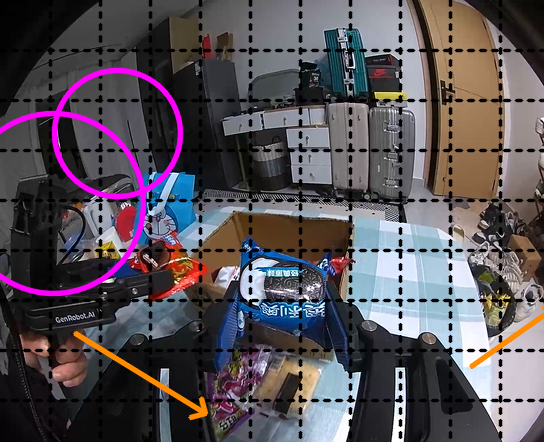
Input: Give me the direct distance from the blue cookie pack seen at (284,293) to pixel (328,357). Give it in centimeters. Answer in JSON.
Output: {"answer_cm": 19.1}
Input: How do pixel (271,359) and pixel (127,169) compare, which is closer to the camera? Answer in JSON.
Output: {"answer": "pixel (271,359)"}
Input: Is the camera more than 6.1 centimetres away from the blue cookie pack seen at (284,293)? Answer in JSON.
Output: {"answer": true}
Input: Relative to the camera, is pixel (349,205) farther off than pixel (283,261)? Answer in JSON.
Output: {"answer": true}
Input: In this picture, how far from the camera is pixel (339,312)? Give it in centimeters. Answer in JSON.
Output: {"answer_cm": 8.7}
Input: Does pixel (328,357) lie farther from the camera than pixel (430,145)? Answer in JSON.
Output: {"answer": false}
